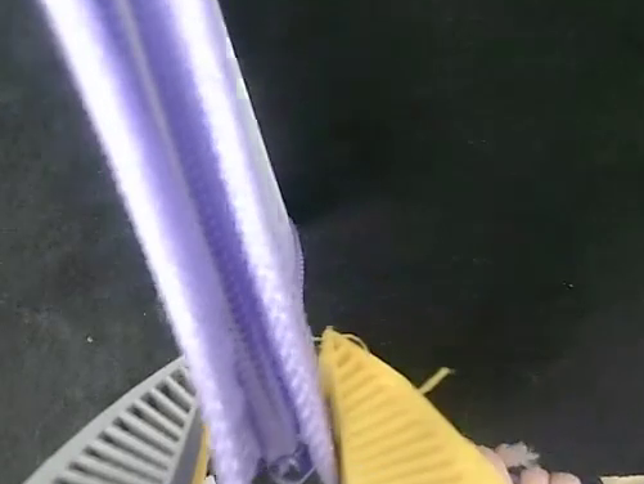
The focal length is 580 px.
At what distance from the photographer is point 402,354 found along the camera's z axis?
0.23 metres

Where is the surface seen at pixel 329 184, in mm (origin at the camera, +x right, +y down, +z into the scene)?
(3, -20, 200)

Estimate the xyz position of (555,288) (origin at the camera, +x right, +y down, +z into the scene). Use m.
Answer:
(0.086, 0.017, 0.220)

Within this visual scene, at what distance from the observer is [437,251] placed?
21.2 cm

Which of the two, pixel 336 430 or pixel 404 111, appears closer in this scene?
pixel 336 430

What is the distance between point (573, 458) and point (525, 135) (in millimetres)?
149

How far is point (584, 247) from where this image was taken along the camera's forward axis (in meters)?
0.21

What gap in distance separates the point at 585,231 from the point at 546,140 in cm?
3.8

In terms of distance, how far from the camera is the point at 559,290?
22.1 cm

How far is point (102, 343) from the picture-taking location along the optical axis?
225mm

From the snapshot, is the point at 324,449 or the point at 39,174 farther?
the point at 39,174

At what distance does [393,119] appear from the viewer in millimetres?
192

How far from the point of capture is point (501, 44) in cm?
18.2

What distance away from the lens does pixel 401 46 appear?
0.597 ft

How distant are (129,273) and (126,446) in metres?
0.13

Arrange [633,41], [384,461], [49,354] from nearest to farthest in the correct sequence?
[384,461] → [633,41] → [49,354]

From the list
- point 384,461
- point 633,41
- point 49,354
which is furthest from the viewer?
point 49,354

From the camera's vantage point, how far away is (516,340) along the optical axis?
0.23 metres

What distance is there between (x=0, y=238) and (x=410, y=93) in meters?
0.15

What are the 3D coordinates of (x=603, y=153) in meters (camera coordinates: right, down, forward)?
(0.092, -0.029, 0.197)

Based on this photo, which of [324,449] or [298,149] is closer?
[324,449]

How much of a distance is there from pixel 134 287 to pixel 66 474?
135mm
